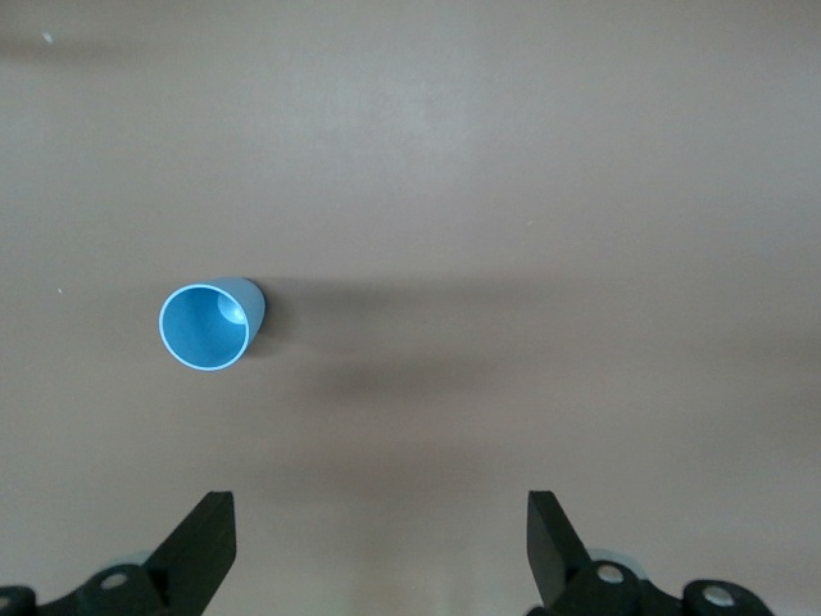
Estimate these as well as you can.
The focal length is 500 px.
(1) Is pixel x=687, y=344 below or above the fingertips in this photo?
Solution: Above.
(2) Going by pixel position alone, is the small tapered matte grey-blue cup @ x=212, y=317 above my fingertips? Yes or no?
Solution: Yes.
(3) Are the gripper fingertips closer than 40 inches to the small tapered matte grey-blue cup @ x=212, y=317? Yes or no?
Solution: Yes.
